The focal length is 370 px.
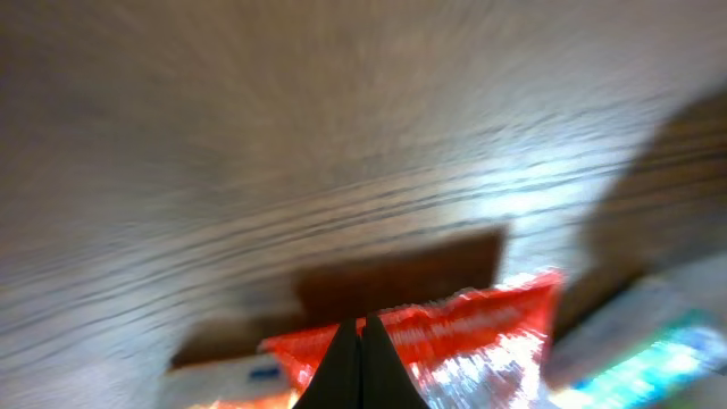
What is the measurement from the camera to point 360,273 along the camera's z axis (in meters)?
0.147

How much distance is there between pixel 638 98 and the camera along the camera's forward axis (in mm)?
132

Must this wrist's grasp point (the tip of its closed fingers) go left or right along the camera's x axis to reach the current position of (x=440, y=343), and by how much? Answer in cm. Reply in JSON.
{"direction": "right", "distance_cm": 2.8}

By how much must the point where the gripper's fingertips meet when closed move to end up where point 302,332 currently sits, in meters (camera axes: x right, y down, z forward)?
(-0.025, 0.019, 0.058)

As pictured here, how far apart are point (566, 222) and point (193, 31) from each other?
0.494 feet

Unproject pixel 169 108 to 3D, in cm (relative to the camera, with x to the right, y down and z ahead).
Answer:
(-5.7, -2.8, 10.8)

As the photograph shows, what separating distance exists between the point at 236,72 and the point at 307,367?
3.94 inches

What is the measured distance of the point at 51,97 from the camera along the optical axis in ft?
0.333

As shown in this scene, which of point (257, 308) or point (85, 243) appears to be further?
point (257, 308)

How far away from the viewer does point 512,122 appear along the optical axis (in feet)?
0.419

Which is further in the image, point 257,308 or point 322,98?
point 257,308

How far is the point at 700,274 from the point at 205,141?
0.234m

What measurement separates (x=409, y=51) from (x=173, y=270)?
0.111 m

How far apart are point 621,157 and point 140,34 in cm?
16.9

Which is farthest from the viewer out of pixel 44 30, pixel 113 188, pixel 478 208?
pixel 478 208

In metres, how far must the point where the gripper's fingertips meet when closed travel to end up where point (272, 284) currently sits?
0.059

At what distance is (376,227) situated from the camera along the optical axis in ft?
0.453

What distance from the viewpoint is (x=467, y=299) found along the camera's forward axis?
0.143 metres

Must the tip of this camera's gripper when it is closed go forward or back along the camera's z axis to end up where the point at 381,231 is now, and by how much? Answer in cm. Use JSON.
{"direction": "forward", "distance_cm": 4.4}

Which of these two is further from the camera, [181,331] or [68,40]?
[181,331]

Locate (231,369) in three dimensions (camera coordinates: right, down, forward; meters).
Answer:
(-0.054, 0.067, 0.149)

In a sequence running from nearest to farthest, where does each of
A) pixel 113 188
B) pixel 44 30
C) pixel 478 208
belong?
pixel 44 30 < pixel 113 188 < pixel 478 208

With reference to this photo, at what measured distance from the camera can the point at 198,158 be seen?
0.380 feet

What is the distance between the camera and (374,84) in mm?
114

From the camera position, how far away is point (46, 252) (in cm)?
12.2

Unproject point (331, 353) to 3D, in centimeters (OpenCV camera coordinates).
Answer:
(-0.7, 2.9, 7.2)

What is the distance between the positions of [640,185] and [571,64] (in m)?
0.065
